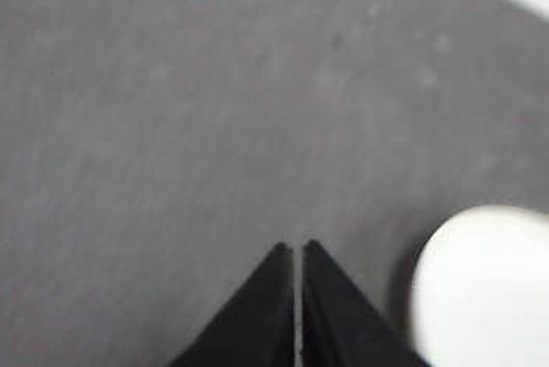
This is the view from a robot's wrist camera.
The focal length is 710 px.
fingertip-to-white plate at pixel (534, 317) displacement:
11.7 centimeters to the right, then 15.9 centimeters down, then 18.9 centimeters forward.
